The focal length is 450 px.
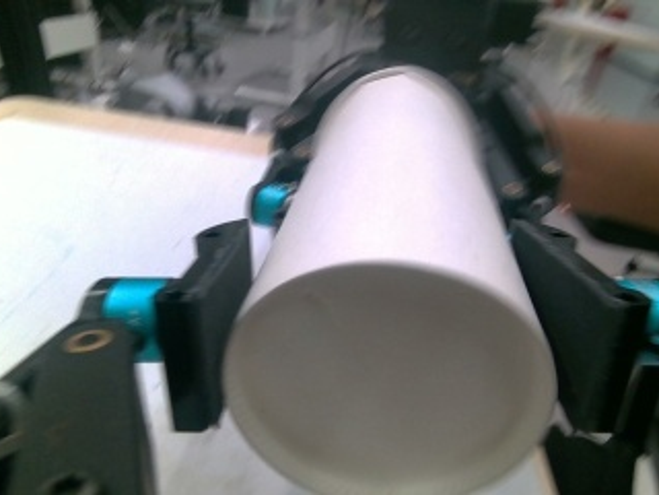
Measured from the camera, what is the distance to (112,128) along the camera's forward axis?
1.721ft

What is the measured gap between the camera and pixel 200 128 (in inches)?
22.91

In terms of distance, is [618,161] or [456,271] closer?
[456,271]

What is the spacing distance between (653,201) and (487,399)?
288 mm

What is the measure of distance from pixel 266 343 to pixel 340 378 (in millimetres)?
14

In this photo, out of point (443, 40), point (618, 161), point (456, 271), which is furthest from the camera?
point (618, 161)

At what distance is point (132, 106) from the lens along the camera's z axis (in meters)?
1.841

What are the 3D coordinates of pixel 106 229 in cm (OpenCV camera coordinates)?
(-17.2, -1.3, 34.6)

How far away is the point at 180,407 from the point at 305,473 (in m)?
0.027

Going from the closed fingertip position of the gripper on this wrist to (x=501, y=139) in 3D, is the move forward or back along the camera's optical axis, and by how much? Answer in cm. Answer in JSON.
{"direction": "forward", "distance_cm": 6.7}

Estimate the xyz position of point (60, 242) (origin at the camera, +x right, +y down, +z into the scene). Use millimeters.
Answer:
(-195, -4, 327)

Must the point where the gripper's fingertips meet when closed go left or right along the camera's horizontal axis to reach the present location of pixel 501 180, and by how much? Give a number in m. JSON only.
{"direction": "right", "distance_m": 0.049}

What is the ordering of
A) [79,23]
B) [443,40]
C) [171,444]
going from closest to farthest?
[443,40] → [171,444] → [79,23]

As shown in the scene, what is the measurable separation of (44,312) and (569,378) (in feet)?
0.942

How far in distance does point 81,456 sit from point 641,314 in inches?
3.15

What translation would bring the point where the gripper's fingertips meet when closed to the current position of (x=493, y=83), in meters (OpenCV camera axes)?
(0.056, -0.071, 0.074)

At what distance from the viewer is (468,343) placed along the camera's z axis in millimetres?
73

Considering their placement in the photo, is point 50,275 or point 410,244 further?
point 50,275

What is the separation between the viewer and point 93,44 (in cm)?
234.0

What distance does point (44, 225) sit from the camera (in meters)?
0.340

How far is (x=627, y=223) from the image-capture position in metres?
0.328

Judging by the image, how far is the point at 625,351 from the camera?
0.069 m

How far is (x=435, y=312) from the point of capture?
71mm

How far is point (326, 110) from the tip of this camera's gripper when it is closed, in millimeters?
95

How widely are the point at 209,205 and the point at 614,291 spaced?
359mm

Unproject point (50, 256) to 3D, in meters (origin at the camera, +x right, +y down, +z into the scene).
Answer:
(-0.193, 0.006, 0.312)

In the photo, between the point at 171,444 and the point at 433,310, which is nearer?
the point at 433,310
